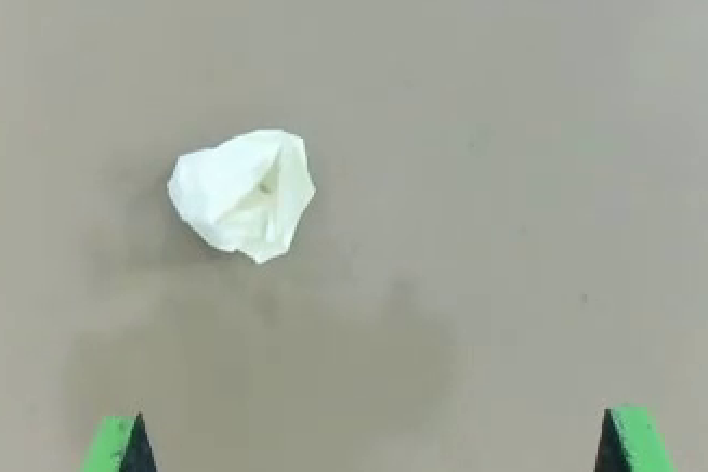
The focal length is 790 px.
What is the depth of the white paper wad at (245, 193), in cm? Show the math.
Real size ≈ 5.0 cm
Endpoints: (227, 142), (268, 258)
Size in the image = sqrt((268 - 227)^2 + (258 - 142)^2) = 123 px
Depth = focal length * real size / size in the image = 790 * 5.0 / 123 = 32.1 cm
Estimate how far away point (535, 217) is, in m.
0.35
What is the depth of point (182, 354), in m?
0.32
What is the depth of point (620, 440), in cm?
11.8
